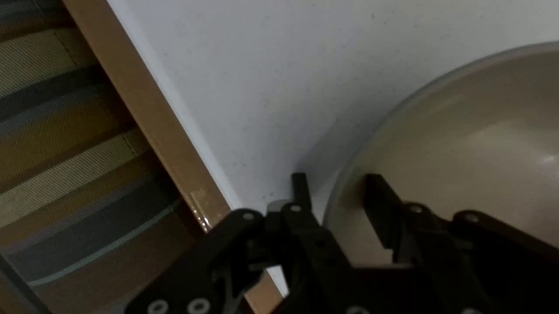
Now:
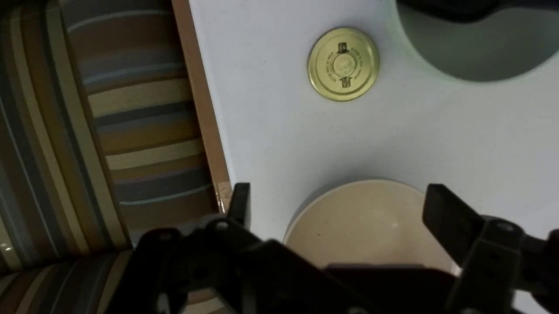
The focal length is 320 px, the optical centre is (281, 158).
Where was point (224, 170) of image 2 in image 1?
[198, 166]
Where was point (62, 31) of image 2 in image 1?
out of view
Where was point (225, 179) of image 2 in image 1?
[201, 185]
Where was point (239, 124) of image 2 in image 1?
[195, 62]
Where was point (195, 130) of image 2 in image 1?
[119, 114]
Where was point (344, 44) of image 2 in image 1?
out of view
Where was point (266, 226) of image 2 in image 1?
hidden
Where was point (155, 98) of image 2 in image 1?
[17, 74]
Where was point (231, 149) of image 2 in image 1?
[197, 118]
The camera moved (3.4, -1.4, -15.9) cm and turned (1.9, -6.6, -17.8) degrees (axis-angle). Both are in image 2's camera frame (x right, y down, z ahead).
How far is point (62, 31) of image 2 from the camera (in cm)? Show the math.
In image 1: out of view, so can't triangulate
Estimated depth ≈ 51.1 cm
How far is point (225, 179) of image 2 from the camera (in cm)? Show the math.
In image 1: (201, 185)
Lens distortion: small
Corrected for the turn = (201, 185) rotated by (-1.9, 6.6, 17.8) degrees = (233, 175)
Shift in x = 233 - 225 = 8 px, too small to triangulate
Estimated depth ≈ 34.8 cm
